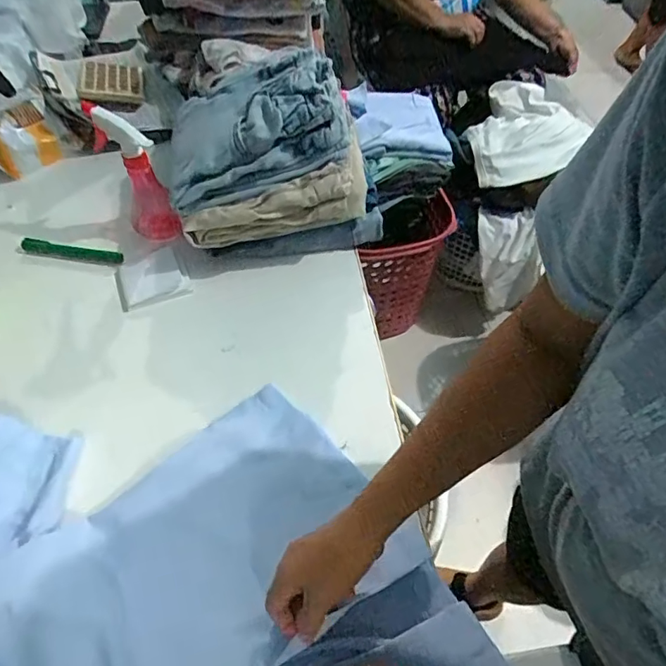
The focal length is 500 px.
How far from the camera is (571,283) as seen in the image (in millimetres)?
308

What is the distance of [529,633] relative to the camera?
3.436ft

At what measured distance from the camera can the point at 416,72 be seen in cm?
138.7

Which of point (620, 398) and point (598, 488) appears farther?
point (598, 488)

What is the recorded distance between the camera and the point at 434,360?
4.683ft

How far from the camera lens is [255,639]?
43.0 cm

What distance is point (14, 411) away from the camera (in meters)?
0.573

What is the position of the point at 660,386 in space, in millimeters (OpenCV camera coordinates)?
(150, 25, 231)

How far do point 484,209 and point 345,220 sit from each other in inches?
26.29

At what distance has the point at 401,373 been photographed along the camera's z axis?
4.654 ft

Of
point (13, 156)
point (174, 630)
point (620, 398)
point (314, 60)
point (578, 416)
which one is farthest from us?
point (13, 156)

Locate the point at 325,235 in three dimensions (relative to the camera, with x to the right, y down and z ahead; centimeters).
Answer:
(-1.0, -13.2, 68.1)

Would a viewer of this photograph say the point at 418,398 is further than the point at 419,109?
Yes

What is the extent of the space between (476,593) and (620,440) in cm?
89.4

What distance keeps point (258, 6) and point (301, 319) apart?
53.6 cm

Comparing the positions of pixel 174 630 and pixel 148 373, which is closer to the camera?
pixel 174 630

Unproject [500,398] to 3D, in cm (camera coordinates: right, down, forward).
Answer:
(12.9, 5.0, 38.7)

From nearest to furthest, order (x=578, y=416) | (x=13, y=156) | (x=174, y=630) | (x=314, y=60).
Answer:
(x=578, y=416)
(x=174, y=630)
(x=314, y=60)
(x=13, y=156)

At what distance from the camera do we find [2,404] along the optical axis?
576 mm

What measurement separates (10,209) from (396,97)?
0.828m

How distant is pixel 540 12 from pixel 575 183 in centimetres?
168.1

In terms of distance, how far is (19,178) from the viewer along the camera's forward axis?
824 mm

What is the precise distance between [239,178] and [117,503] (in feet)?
1.260
